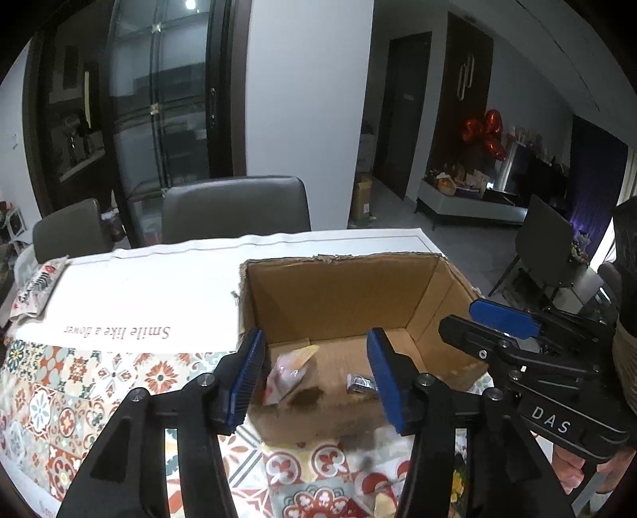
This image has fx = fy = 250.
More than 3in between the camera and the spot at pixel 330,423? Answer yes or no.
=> Yes
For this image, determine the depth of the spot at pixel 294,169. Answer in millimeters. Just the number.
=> 1201
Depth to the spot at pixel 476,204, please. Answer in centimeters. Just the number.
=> 203.8
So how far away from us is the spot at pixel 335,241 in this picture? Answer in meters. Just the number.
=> 0.551
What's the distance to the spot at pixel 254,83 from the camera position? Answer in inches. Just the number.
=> 34.0
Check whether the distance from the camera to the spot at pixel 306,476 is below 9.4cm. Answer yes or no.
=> No
